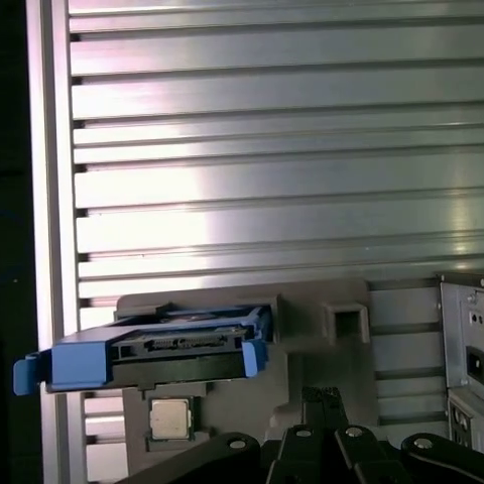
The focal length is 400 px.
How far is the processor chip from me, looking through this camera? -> 0.325 meters
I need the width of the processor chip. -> 0.033 meters
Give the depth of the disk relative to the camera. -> 0.198 meters
